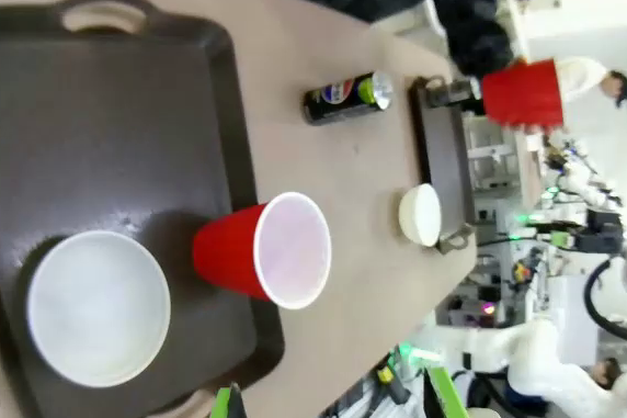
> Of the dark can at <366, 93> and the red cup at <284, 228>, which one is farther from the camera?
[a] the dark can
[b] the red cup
[a]
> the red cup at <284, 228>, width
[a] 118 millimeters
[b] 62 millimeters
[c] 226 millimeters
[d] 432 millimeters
[a]
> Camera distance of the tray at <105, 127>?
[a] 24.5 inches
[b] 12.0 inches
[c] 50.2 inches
[b]
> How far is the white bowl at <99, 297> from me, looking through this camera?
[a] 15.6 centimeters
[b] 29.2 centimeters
[b]
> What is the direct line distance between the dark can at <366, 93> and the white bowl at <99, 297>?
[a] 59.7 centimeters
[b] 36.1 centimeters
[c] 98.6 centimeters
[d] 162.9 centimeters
[b]
